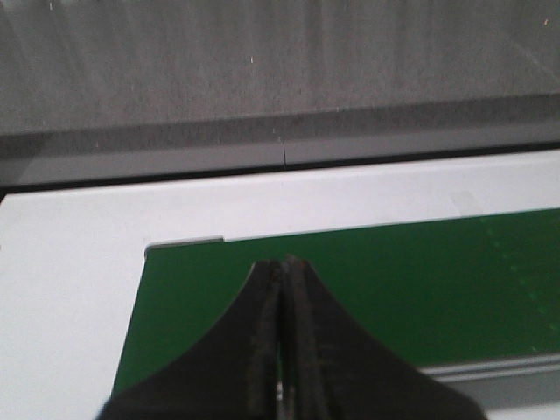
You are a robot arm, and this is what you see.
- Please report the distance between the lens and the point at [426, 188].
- About 58.3 cm
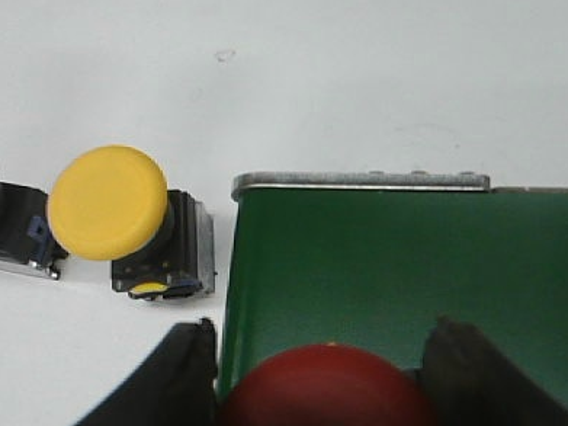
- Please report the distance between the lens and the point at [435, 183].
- About 21.4 cm
